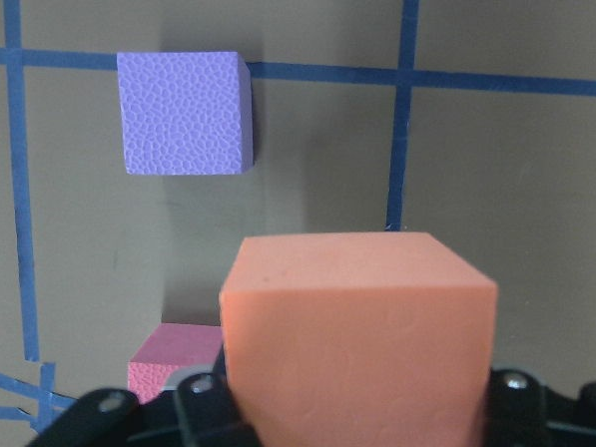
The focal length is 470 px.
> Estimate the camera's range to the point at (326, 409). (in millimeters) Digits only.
112
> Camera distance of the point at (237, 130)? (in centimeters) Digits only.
23.0
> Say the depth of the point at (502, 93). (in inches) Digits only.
11.3
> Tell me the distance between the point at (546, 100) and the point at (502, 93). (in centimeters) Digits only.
2.8
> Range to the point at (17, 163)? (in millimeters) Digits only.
299
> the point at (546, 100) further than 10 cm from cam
yep
